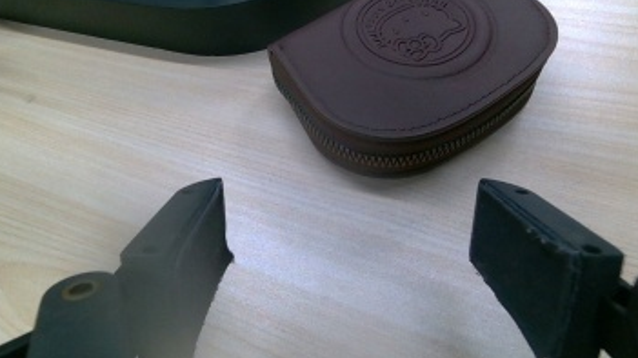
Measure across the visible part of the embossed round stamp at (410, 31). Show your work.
Physical span ≈ 5.7 cm
Edges: (344, 31), (488, 31)
Span in pixels = 488 − 344 = 144 px
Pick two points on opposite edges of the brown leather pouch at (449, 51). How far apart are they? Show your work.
Physical span ≈ 10.8 cm
Edges: (305, 130), (539, 3)
Span in pixels = √((539 − 305)² + (130 − 3)²) = 266 px
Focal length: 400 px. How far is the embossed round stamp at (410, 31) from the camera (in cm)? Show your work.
Distance = focal length × physical span ÷ span in pixels = 400 × 5.7 ÷ 144 = 15.8 cm
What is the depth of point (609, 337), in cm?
6.6
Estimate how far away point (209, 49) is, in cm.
20.6
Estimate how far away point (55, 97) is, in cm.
21.0
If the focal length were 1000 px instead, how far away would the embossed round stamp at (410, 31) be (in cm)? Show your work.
Distance = focal length × physical span ÷ span in pixels = 1000 × 5.7 ÷ 144 = 39.6 cm
